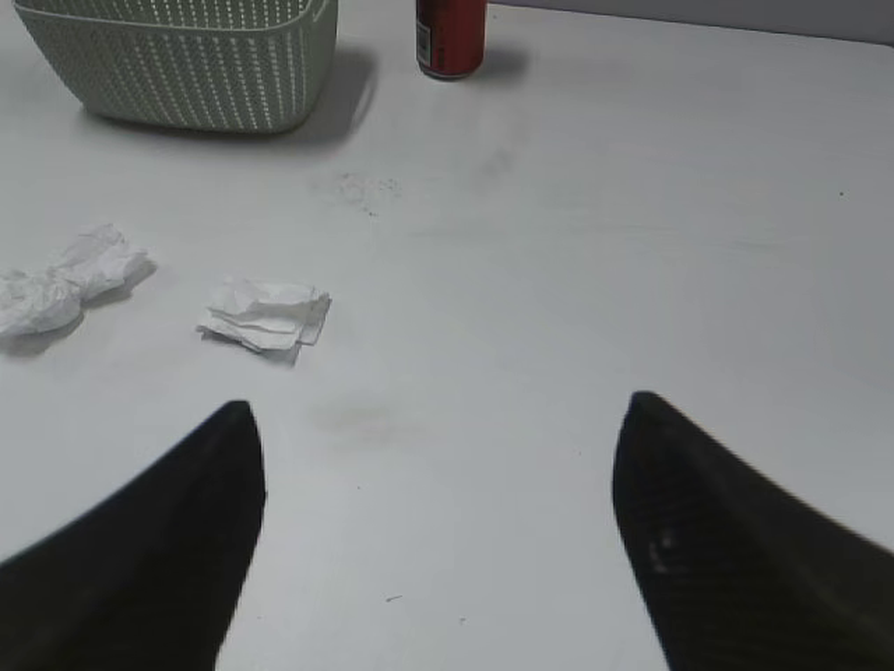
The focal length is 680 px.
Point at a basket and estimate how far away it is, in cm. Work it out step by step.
Location: (183, 63)
Edge pixels: (52, 67), (330, 67)
Span in the image = 330 - 52 = 278 px
Physical span ~ 15.7 cm
Distance = focal length * physical span / span in the image = 680 * 15.7 / 278 = 38.4 cm
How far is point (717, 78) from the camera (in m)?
0.442
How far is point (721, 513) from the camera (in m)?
0.083
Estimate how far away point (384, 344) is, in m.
0.326
